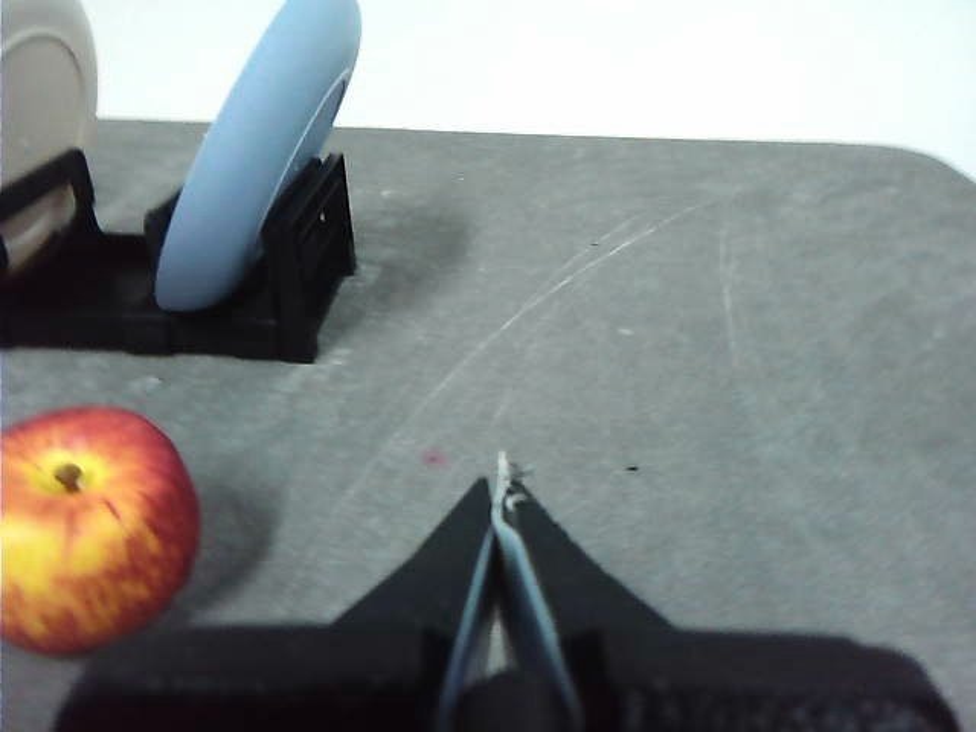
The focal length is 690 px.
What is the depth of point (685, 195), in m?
0.586
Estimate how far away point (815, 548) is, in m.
0.271
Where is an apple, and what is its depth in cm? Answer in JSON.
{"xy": [83, 526], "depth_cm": 19.6}
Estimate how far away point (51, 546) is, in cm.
19.1
